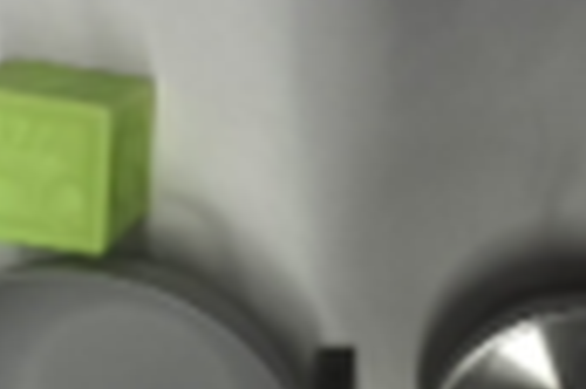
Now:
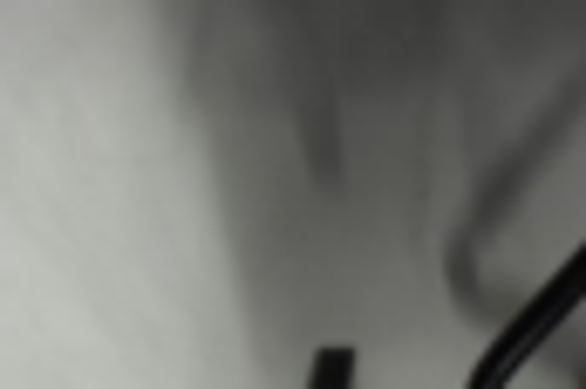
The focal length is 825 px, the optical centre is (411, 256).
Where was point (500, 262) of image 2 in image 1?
out of view
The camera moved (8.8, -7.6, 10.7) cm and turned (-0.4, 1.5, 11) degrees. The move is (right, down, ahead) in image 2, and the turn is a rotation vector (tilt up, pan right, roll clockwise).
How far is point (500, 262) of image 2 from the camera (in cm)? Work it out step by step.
In image 1: out of view, so can't triangulate
Depth by eye ≈ 22.0 cm
